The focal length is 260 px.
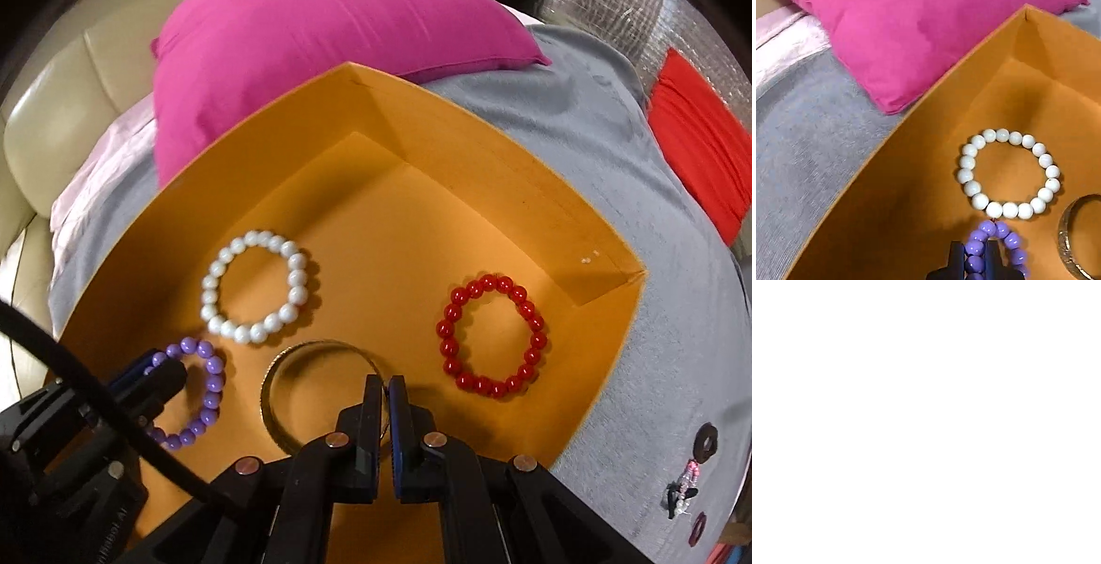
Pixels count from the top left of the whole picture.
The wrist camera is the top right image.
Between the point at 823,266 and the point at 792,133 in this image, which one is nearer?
the point at 823,266

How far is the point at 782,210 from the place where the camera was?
0.150m

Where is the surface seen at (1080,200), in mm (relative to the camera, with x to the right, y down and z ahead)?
(100, 38, 147)

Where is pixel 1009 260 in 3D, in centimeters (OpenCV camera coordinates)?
(4.3, 6.5, 12.3)

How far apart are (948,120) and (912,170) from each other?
0.136 feet

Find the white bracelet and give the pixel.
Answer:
[1009, 175]

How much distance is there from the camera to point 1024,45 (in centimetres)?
22.0

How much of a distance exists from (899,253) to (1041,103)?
167mm

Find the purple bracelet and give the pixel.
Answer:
(977, 264)

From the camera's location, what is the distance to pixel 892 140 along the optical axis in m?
0.112

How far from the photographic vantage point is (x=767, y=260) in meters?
0.131

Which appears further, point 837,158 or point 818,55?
point 818,55

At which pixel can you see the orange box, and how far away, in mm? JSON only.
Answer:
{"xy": [1080, 96], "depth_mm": 217}

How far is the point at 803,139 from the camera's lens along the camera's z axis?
0.181 metres

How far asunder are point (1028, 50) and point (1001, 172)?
13.1 cm

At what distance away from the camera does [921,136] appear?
139 millimetres

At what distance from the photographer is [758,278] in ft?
0.409

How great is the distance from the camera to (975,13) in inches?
7.53

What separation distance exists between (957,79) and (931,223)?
85 millimetres

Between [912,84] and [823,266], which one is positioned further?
[912,84]
